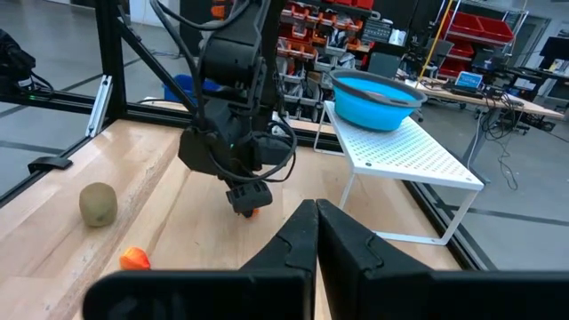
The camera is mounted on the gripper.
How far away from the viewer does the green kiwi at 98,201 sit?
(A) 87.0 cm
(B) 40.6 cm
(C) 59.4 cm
(B) 40.6 cm

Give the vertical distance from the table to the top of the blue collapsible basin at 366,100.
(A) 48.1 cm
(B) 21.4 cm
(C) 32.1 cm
(B) 21.4 cm

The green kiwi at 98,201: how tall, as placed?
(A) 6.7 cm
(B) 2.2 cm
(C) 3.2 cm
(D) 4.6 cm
(D) 4.6 cm

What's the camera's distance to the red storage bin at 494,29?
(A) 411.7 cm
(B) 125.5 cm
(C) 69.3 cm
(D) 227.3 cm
(A) 411.7 cm

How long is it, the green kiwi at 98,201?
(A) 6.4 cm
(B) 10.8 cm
(A) 6.4 cm

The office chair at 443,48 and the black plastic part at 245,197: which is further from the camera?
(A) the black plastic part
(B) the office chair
(B) the office chair

